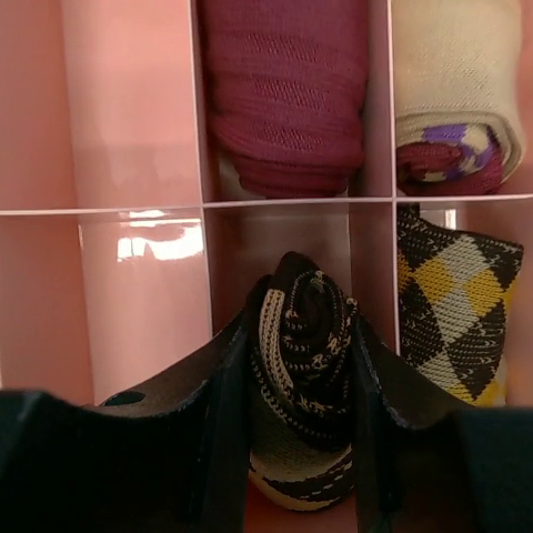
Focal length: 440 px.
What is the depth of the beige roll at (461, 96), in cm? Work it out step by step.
True size ≈ 4.1 cm
Edge pixels: (394, 98), (516, 96)
Apparent size = sqrt((516 - 394)^2 + (98 - 96)^2) = 122 px
Depth = focal length * true size / apparent size = 440 * 4.1 / 122 = 14.8 cm
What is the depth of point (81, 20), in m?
0.178
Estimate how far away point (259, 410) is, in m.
0.117
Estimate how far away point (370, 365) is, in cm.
9.7
